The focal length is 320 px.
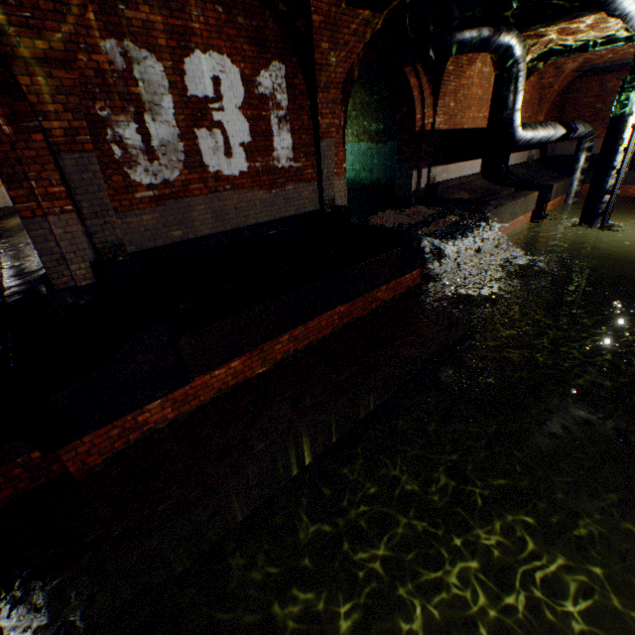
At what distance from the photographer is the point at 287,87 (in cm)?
657

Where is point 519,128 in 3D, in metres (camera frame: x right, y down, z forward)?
(5.41, -5.06, 8.51)

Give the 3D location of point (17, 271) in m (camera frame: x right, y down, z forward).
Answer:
(-7.37, -1.13, 7.79)

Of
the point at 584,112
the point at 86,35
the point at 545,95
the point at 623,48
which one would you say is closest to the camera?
the point at 86,35

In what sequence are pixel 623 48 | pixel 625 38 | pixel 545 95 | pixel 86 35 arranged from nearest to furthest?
pixel 86 35, pixel 625 38, pixel 623 48, pixel 545 95

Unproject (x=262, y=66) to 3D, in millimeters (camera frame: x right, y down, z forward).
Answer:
(-1058, -4811, 6098)

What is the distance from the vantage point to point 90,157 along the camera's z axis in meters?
4.62

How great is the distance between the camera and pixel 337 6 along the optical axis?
5648 mm

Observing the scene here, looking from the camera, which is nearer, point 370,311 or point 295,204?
point 370,311

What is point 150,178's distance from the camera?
17.7 feet

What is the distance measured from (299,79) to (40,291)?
6801mm

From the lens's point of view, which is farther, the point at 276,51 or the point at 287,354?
the point at 276,51

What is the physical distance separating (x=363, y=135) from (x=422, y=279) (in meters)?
7.01

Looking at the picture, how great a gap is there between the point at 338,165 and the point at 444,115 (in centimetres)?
488

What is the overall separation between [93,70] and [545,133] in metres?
11.8

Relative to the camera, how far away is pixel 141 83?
4930 millimetres

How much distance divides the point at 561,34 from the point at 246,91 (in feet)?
35.4

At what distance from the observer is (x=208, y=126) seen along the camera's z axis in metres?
5.77

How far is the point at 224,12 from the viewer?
5.40 metres

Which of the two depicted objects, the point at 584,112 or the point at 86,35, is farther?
the point at 584,112

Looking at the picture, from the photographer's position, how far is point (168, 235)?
5859 millimetres

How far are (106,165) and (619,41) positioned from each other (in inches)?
588

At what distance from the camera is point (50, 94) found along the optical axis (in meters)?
4.11
